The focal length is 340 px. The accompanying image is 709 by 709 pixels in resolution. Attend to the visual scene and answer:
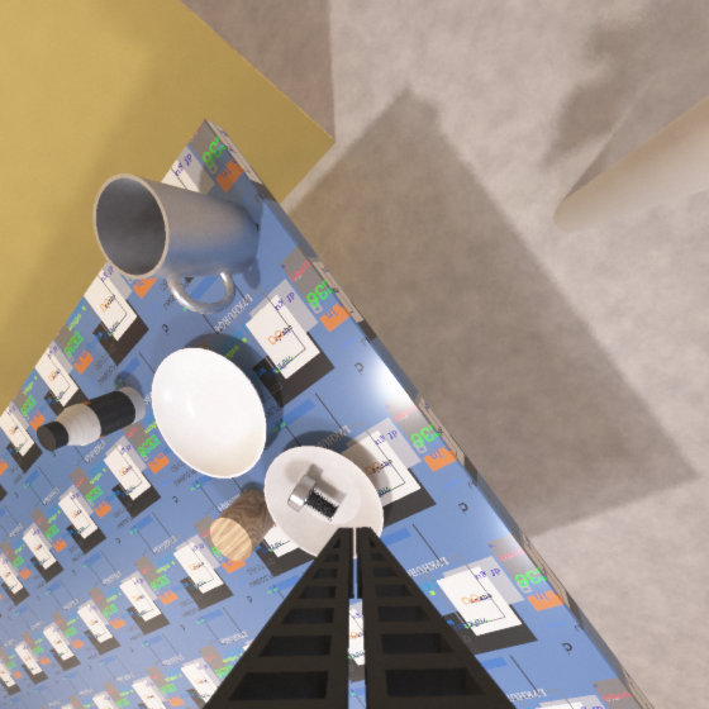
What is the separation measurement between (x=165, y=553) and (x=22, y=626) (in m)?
0.574

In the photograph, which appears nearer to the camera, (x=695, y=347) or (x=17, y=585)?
(x=17, y=585)

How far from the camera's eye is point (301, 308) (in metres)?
0.349

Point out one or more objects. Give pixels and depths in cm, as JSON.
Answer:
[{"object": "bolt", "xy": [309, 498], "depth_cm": 36.8}, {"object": "mug", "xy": [190, 236], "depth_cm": 26.3}, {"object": "bowl", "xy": [209, 413], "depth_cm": 41.8}, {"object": "plate", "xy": [331, 485], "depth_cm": 38.5}, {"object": "cylinder", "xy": [242, 526], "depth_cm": 37.9}, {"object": "bottle", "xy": [93, 419], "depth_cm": 39.5}]

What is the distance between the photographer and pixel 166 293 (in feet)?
1.313

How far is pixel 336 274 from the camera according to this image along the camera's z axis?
114.7 cm

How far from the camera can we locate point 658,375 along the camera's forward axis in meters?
0.924

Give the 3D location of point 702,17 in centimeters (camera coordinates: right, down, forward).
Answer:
(75.3, -73.1, 74.3)

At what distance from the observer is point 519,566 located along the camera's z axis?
0.340m

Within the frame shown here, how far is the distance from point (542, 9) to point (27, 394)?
1343 mm

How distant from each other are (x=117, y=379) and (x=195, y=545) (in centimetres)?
25.9

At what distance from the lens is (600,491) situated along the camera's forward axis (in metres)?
1.043

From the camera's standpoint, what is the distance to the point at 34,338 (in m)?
0.934

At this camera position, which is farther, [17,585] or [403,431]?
[17,585]

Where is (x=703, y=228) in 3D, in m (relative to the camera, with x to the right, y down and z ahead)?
(0.838, -0.303, 0.825)

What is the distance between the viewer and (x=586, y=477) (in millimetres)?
1046

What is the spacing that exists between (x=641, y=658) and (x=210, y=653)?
1408mm

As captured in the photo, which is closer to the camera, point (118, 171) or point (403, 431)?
point (403, 431)
